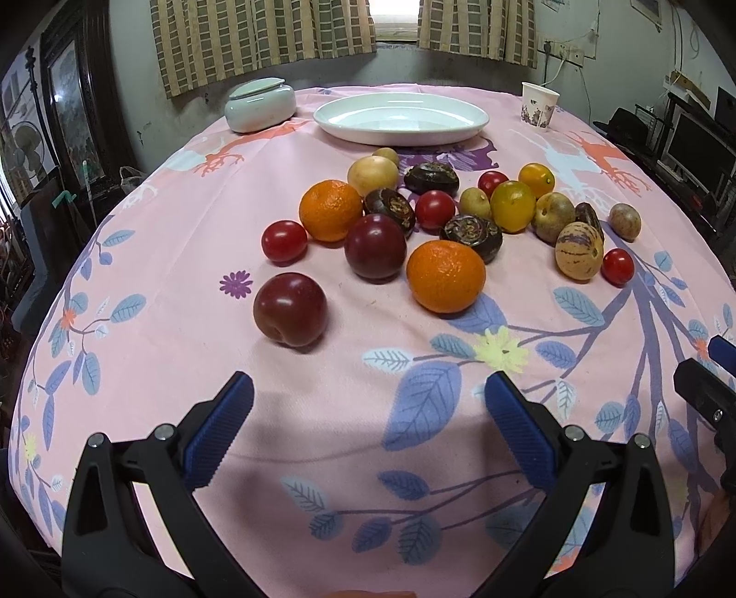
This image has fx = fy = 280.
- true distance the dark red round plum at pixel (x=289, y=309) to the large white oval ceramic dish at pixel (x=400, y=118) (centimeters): 38.8
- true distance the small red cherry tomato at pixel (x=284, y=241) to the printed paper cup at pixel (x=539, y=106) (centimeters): 47.7
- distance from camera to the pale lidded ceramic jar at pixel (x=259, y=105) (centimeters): 38.4
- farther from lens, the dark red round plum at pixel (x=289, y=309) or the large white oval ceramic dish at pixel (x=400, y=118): large white oval ceramic dish
